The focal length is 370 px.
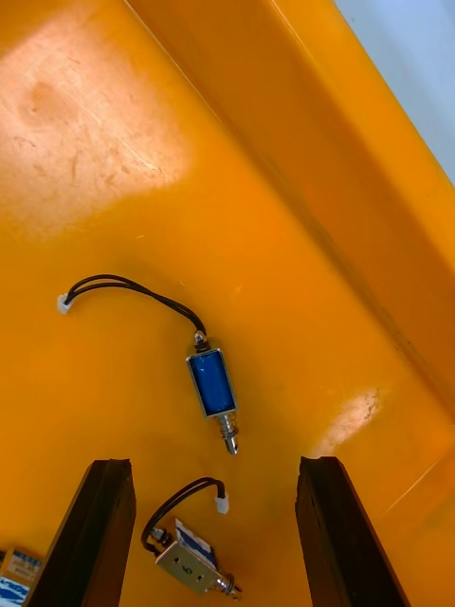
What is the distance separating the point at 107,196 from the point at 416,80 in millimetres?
157

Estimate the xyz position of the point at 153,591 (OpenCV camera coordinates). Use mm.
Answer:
(-32, 145, 179)

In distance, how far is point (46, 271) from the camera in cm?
15.4

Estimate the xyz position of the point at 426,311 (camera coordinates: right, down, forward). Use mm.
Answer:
(86, 7, 154)

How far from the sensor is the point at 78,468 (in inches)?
6.53

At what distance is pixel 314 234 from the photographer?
17.2 cm

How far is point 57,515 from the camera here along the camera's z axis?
0.548 feet

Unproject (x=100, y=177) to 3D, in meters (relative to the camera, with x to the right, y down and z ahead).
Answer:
(-0.049, -0.048, 0.154)

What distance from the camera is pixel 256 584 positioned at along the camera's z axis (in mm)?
190

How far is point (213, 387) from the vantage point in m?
0.159

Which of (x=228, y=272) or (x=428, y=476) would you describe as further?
(x=428, y=476)

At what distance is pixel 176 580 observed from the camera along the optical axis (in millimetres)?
181

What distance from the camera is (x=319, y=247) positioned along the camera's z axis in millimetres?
174

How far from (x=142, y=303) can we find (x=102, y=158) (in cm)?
6.3

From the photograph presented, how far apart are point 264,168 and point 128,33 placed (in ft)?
0.254

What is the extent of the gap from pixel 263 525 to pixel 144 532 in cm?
6.3

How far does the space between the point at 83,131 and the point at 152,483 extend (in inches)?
6.23

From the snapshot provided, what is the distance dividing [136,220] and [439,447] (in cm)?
19.7

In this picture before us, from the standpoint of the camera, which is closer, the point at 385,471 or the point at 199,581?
the point at 199,581

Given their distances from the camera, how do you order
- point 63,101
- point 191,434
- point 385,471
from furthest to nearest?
point 385,471, point 191,434, point 63,101

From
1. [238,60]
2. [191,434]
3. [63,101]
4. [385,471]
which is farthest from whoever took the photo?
[385,471]

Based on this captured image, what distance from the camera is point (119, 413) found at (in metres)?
0.167

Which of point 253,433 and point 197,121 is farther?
point 253,433
